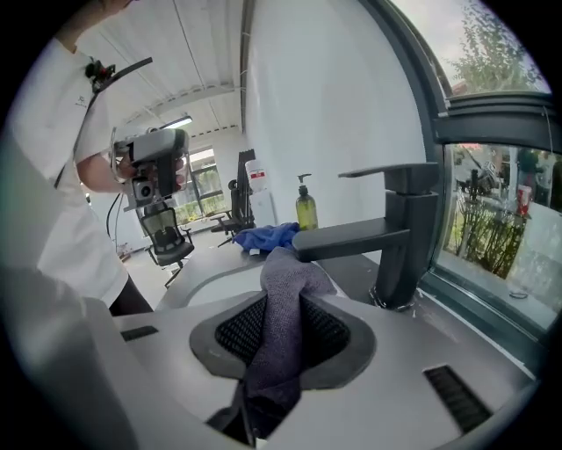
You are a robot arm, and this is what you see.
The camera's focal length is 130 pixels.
* **the dark grey cloth depth estimate:** 9.6 cm
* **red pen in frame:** N
* **straight-line distance pixel (218, 186) to pixel (262, 155):** 281.6 cm
* **distance camera to the green soap bottle:** 37.8 cm
